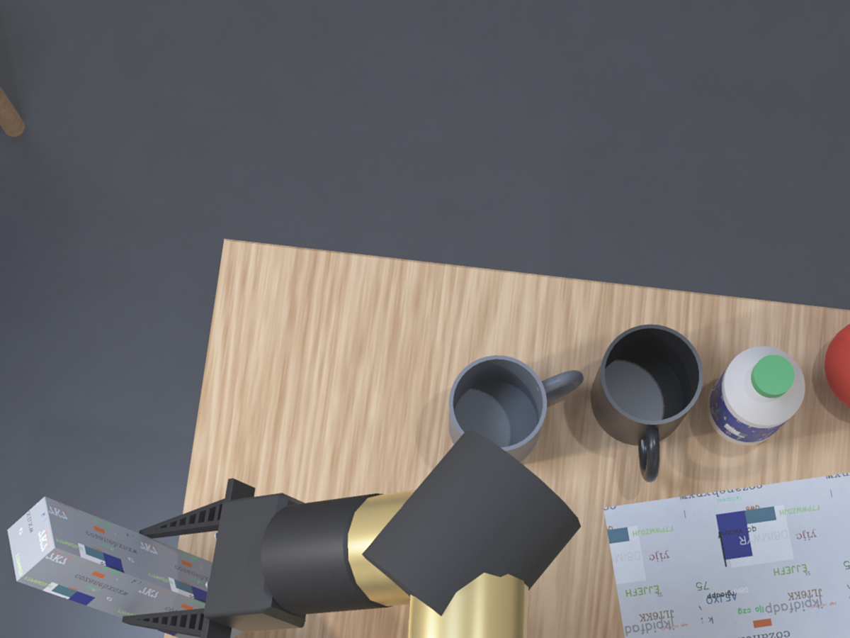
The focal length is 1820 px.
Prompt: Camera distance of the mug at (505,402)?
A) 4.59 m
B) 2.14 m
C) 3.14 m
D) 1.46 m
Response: D) 1.46 m

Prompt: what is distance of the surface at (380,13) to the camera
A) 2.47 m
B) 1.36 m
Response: A) 2.47 m

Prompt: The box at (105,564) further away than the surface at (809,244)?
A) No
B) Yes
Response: A) No

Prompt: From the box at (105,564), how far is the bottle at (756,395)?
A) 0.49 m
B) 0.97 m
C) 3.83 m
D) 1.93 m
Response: A) 0.49 m

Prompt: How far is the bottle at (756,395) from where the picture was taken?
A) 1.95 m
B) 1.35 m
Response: B) 1.35 m

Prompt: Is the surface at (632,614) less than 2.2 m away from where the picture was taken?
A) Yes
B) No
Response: A) Yes

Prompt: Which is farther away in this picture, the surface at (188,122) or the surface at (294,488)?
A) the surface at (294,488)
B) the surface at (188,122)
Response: B) the surface at (188,122)

